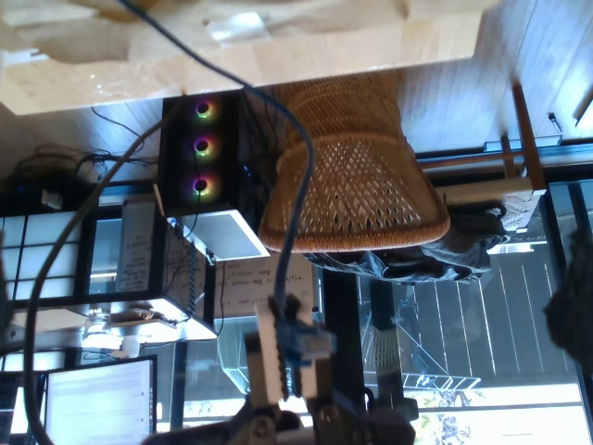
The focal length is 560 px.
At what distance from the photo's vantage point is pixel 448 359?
9.683ft

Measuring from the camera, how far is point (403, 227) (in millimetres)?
1411

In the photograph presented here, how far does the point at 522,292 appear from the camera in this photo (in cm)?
308.0

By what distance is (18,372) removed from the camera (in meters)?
2.222

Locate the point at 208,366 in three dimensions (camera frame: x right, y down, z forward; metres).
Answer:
(-0.408, 0.663, 2.673)

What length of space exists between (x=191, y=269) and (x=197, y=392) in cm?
69.5

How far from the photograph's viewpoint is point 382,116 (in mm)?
1658

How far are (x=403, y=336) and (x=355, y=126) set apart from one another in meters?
1.581

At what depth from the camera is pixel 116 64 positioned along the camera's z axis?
0.614 m

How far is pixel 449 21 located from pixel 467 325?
105.49 inches

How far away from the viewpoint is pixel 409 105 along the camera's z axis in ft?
6.593

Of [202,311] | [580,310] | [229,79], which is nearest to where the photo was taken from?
[580,310]

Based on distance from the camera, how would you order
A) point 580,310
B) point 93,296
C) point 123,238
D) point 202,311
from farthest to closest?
point 123,238
point 202,311
point 93,296
point 580,310

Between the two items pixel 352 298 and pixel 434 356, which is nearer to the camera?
pixel 352 298

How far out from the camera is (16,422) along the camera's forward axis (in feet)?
6.964

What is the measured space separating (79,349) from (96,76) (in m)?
1.957

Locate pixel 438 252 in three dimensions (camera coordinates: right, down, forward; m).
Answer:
(0.492, 0.090, 1.928)

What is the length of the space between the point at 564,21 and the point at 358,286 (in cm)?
141.0

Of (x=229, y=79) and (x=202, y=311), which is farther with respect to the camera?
(x=202, y=311)

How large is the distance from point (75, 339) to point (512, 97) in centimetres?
182.1

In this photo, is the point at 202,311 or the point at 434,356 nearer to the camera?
the point at 202,311

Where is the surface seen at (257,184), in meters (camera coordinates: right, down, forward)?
(-0.144, -0.159, 2.167)

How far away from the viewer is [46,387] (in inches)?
86.26
